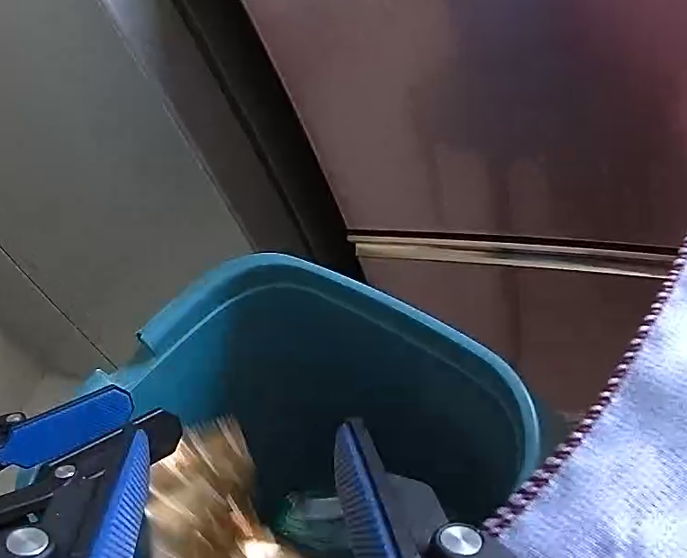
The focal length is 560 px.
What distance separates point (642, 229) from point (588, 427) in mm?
429

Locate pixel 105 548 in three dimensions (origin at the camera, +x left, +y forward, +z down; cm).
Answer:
(3.6, 7.4, 4.3)

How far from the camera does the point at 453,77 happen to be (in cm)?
43.1

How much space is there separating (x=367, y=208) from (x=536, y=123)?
21.7cm

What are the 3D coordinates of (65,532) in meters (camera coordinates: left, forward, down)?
(0.043, 0.074, 0.041)

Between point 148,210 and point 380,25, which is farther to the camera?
point 148,210

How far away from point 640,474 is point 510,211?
443 millimetres

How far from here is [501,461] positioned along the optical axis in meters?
0.198

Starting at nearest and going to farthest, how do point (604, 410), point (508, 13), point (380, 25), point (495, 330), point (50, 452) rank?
point (604, 410), point (50, 452), point (508, 13), point (380, 25), point (495, 330)

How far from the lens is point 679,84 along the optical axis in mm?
350

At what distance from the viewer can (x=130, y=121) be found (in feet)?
1.512

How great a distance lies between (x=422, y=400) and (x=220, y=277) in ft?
0.389

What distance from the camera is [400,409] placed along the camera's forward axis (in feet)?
0.844

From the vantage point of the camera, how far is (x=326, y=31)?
434 millimetres

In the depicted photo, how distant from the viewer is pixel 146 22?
0.403 meters

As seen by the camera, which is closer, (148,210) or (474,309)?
(148,210)

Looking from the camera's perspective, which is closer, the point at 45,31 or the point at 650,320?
the point at 650,320

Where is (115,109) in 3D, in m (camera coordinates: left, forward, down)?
(0.200, 0.452, -0.156)

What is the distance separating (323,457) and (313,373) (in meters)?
0.069

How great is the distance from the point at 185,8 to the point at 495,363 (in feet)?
1.343

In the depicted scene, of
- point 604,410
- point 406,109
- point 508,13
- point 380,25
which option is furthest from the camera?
point 406,109

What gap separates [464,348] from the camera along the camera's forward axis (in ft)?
0.672

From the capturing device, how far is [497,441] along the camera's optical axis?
0.661 feet
